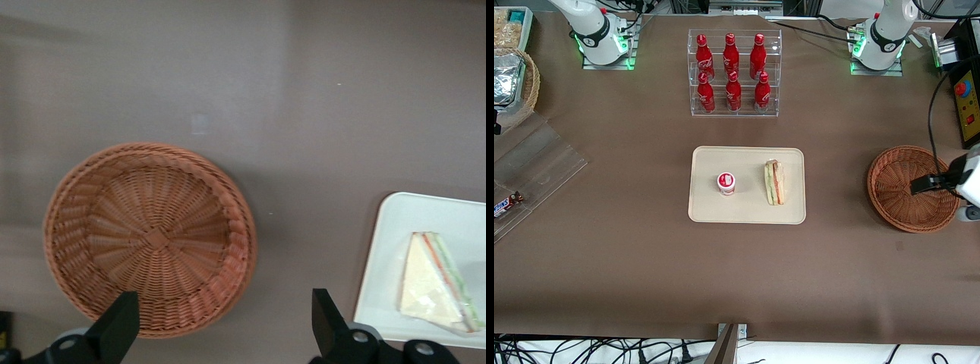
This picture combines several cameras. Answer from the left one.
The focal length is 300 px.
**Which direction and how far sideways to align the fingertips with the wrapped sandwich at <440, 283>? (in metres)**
0.302 m right.

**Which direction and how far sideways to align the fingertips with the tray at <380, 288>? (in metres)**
0.246 m right.

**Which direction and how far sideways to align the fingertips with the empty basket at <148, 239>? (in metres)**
0.137 m left.

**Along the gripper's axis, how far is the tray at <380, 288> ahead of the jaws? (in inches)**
12.4 in.

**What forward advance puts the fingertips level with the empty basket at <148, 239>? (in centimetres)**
28.7 cm.

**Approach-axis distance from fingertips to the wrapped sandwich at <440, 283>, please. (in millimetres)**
250 mm.

